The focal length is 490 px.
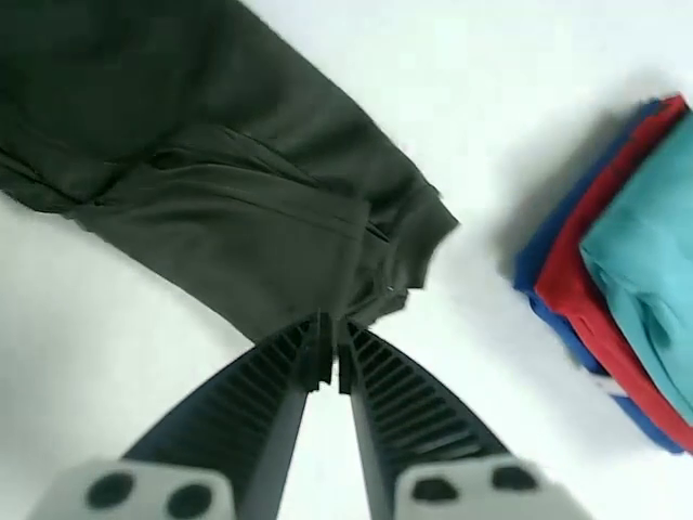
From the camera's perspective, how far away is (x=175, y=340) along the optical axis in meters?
0.254

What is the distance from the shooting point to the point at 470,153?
0.273 meters

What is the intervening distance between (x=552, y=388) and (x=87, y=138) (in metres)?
0.285

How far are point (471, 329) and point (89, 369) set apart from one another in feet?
0.665

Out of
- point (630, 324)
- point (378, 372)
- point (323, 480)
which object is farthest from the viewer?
point (323, 480)

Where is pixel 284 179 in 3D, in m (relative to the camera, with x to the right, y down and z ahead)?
(-0.029, -0.038, 0.255)

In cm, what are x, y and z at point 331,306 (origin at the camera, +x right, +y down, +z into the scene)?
(-0.5, 2.8, 26.1)

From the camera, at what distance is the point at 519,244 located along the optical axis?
28.0cm

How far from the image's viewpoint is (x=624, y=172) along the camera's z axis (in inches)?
9.98

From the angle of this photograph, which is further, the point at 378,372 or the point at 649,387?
the point at 649,387

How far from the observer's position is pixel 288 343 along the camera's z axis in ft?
0.393

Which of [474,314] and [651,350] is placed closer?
[651,350]

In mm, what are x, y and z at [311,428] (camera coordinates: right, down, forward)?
(-16, 95, 266)

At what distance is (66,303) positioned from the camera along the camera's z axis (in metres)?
0.245

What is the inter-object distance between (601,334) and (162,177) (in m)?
0.226

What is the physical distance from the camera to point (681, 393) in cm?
22.2

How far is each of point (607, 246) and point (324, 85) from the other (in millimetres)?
156

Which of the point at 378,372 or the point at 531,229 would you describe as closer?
the point at 378,372

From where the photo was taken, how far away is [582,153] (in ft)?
0.928

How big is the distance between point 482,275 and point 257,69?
0.538ft

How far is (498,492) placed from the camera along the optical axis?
7.4cm

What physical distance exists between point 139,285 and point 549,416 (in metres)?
0.239

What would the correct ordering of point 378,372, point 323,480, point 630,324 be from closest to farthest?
point 378,372 < point 630,324 < point 323,480
